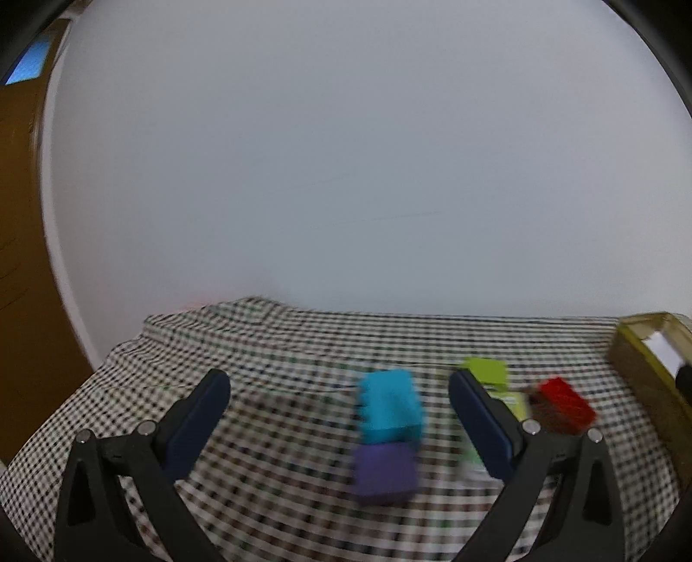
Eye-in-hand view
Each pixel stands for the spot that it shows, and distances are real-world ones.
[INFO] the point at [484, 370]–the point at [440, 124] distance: 284 mm
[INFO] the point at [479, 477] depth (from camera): 131 mm
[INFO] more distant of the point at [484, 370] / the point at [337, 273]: the point at [337, 273]
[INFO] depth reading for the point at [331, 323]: 347 mm
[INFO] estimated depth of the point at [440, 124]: 264 mm
